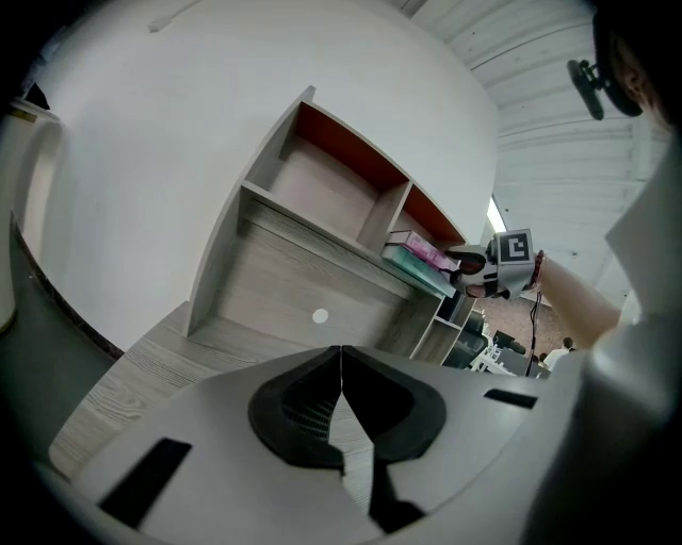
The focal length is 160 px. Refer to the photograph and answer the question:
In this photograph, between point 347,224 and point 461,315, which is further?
point 461,315

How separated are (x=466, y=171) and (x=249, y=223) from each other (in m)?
0.979

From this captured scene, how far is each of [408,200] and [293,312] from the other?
470mm

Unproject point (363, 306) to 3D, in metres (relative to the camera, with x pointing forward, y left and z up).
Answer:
(0.523, -0.080, -0.118)

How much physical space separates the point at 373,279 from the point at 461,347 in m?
1.472

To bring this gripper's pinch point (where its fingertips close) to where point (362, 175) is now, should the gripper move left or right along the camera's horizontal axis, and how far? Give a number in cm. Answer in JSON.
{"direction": "right", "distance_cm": 5.8}

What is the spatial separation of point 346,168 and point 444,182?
0.477 meters

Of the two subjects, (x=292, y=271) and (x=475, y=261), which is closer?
(x=475, y=261)

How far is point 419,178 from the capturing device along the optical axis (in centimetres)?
53.0

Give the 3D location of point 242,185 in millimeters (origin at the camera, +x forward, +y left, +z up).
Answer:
(219, 157, 137)

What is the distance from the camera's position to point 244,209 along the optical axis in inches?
12.41

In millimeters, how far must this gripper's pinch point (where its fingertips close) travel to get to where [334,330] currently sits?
424

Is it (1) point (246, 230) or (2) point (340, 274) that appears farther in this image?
(2) point (340, 274)

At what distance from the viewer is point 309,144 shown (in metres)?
0.363

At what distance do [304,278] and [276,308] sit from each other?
0.116m

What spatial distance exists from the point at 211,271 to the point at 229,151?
35.0cm

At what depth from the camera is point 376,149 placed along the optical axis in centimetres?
30.5

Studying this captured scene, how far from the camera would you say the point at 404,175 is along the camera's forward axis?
1.103 ft

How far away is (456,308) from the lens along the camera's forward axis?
0.500m

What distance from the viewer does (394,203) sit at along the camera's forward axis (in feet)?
1.180

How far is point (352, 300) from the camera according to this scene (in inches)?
19.80

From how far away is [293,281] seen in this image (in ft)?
1.403

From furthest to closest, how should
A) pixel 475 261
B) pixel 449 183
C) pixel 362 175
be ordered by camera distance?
pixel 449 183, pixel 362 175, pixel 475 261

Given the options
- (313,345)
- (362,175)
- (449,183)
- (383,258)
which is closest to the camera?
(383,258)

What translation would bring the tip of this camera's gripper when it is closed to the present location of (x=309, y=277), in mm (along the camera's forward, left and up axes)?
(330, 91, 35)

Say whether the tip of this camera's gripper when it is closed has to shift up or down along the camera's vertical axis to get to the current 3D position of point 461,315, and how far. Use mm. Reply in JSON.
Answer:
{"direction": "down", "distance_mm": 143}

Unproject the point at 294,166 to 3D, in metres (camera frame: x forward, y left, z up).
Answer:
(0.368, 0.117, 0.270)
